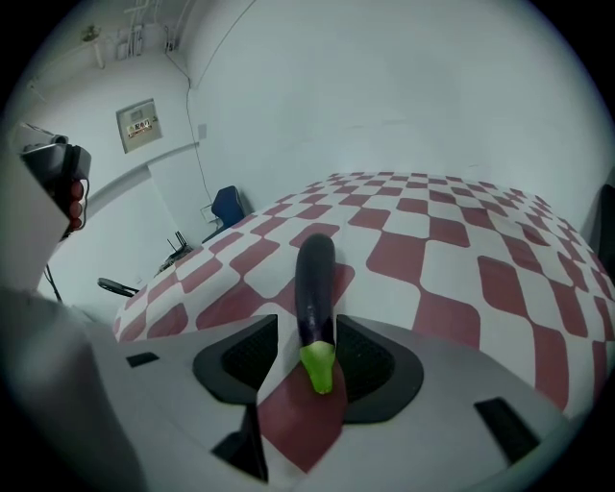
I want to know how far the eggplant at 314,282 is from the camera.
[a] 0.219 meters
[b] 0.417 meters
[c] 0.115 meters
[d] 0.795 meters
c

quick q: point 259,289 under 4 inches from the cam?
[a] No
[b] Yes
a

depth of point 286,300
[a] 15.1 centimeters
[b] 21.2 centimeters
a

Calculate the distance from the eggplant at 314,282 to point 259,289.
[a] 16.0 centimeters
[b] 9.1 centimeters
b

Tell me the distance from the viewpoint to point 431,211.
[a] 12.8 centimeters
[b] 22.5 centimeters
b

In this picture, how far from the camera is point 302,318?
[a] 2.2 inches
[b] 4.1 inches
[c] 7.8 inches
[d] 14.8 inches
b

